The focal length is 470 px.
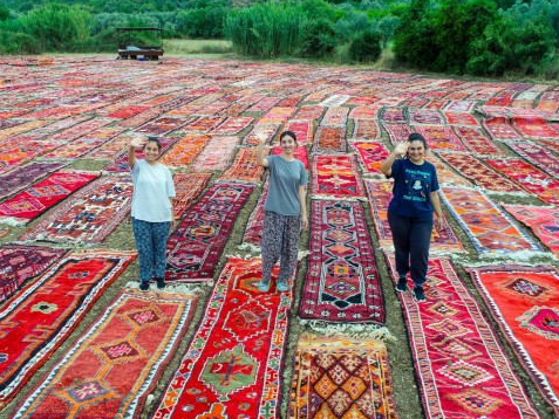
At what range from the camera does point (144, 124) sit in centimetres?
1004

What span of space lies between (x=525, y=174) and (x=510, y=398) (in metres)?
5.10

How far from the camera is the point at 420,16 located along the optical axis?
1994 centimetres

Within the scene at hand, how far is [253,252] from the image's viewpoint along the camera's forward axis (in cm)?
473

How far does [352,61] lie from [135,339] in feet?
69.4

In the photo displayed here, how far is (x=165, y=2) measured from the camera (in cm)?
5484

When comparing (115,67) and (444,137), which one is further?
(115,67)

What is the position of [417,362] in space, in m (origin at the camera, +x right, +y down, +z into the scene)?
(0.91, 1.01, 3.16)

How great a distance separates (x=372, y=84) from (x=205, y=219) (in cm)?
1183

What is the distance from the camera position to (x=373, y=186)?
658cm

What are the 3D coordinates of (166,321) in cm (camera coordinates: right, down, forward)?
(-85, 84, 353)

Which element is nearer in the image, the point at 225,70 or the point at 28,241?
the point at 28,241

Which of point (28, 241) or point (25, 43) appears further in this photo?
point (25, 43)

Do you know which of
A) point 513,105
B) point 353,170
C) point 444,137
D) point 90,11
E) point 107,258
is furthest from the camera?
point 90,11

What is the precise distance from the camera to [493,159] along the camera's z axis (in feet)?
25.9

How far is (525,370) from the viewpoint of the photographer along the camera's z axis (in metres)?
3.11

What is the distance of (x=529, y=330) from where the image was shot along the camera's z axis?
3.51 metres

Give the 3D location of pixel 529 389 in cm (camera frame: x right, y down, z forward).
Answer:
(153, 110, 297)

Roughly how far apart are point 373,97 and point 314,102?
1740mm

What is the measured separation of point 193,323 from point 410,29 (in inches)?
752

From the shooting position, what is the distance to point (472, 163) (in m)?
7.70

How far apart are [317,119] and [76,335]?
8.27 meters

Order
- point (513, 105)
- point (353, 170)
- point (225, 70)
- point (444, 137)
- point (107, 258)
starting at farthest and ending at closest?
point (225, 70) > point (513, 105) > point (444, 137) > point (353, 170) > point (107, 258)
